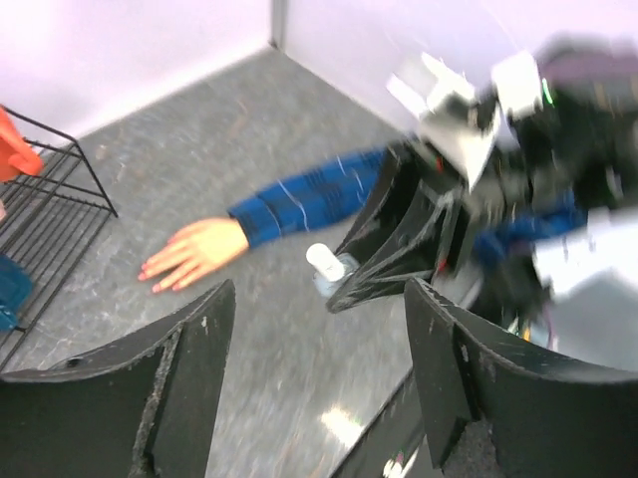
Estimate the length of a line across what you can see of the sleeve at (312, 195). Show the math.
Actual size ≈ 10.4 cm
Endpoints: (303, 172), (325, 226)
Size in pixels = √((325 - 303)² + (226 - 172)²) = 58 px
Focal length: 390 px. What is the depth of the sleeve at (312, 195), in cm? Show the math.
Depth = focal length × actual size / size in pixels = 390 × 10.4 / 58 = 69.9 cm
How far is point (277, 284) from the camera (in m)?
0.613
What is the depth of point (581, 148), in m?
0.231
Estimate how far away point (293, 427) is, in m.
0.506
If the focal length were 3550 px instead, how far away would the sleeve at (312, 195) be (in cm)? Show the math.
Depth = focal length × actual size / size in pixels = 3550 × 10.4 / 58 = 636.6 cm
